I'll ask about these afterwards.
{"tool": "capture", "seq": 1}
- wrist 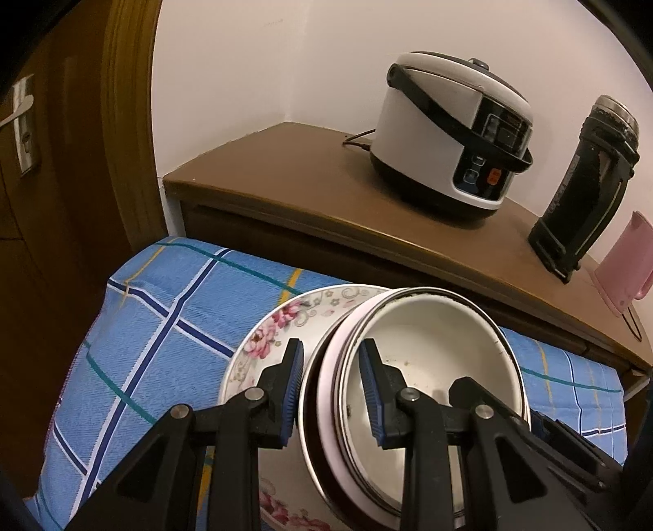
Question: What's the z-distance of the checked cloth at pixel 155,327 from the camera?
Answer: 164 millimetres

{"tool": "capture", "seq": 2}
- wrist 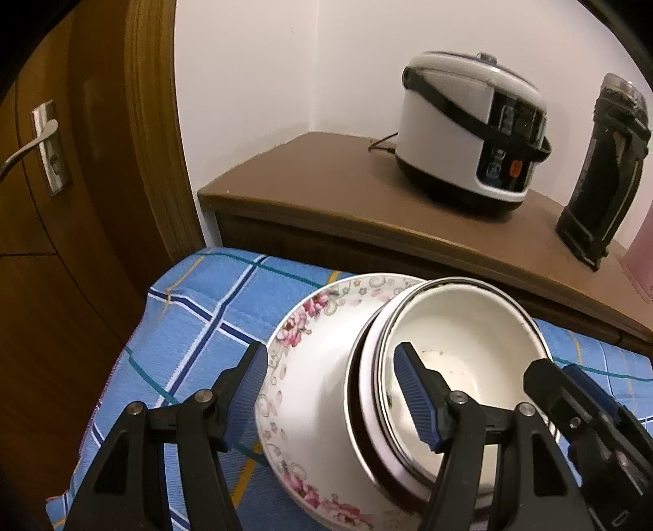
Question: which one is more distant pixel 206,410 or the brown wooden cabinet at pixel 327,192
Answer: the brown wooden cabinet at pixel 327,192

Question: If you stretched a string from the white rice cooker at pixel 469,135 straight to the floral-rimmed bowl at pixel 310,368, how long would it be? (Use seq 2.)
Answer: 272 millimetres

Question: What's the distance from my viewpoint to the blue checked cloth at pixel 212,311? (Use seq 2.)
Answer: 204 millimetres

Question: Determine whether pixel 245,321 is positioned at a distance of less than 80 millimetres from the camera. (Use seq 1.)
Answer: nope

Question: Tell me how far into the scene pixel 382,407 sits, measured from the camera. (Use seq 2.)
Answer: 80 millimetres

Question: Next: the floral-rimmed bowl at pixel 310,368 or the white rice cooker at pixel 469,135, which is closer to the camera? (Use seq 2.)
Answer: the floral-rimmed bowl

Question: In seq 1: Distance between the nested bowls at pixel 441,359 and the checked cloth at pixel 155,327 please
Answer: 210 millimetres

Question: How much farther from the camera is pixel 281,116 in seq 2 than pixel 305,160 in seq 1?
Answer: 75 millimetres

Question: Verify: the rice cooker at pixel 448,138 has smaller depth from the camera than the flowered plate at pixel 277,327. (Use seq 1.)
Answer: nope

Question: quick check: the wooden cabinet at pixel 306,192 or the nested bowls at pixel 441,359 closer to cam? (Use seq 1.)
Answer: the nested bowls

